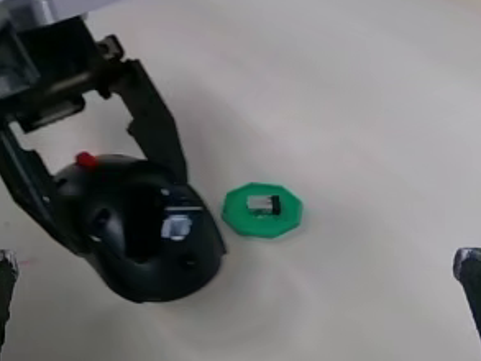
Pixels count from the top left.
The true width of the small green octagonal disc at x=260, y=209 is 4.6 cm.
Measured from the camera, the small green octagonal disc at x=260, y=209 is 37.1 cm away.
